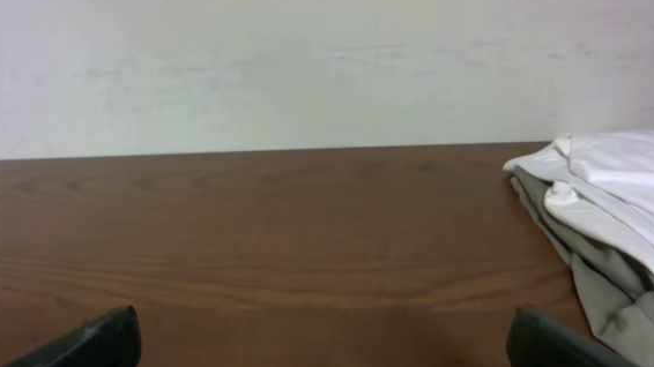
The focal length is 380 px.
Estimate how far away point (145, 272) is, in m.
0.38
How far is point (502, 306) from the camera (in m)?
0.31
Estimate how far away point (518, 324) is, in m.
0.09
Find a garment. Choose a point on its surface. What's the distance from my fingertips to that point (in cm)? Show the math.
Where the fingertips would meet: pixel (321, 337), depth ≈ 9.5 cm
Garment: pixel (632, 312), depth ≈ 25.9 cm
Ahead = object depth - fingertip depth = 25.9 - 9.5 = 16.4 cm
Right of the fingertips ≈ 21.7 cm
Down from the fingertips ≈ 4.4 cm
Total distance = √(ahead² + right² + down²) = √(16.4² + 21.7² + 4.4²) = 27.6 cm
